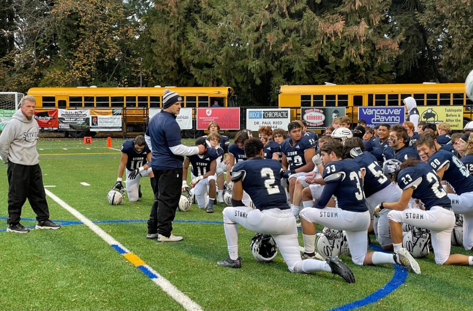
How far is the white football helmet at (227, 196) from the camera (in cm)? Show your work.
Edge pixels: (228, 189), (227, 206)
Actual span ~ 30.4 cm
Apparent span = sqrt((228 - 227)**2 + (206 - 189)**2) = 17 px
Focal length ~ 520 px
Distance from the camera = focal length * actual span / apparent span = 520 * 30.4 / 17 = 929.9 cm
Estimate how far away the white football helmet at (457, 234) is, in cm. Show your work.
Edge pixels: (457, 226), (456, 246)
Actual span ~ 25.9 cm
Apparent span = sqrt((457 - 456)**2 + (246 - 226)**2) = 20 px
Distance from the camera = focal length * actual span / apparent span = 520 * 25.9 / 20 = 673.4 cm
